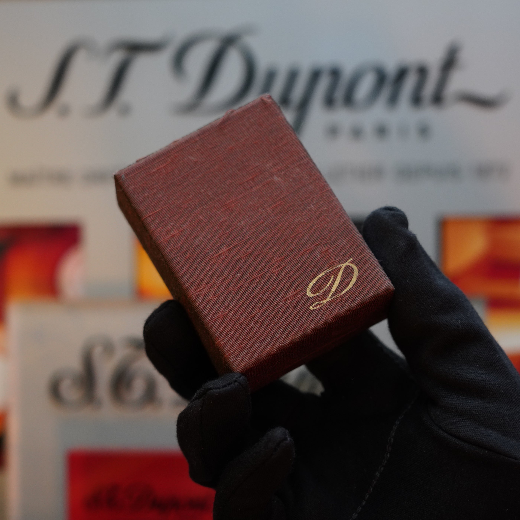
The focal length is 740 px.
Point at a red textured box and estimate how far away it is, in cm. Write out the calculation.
Position in the image: (253, 243)
Endpoints: (178, 141), (331, 347)
Apparent size = sqrt((331 - 178)**2 + (347 - 141)**2) = 257 px
Physical size ~ 8.6 cm
Distance = focal length * physical size / apparent size = 740 * 8.6 / 257 = 24.8 cm
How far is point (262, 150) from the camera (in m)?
0.254
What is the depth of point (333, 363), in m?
0.281
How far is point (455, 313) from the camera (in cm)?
25.2
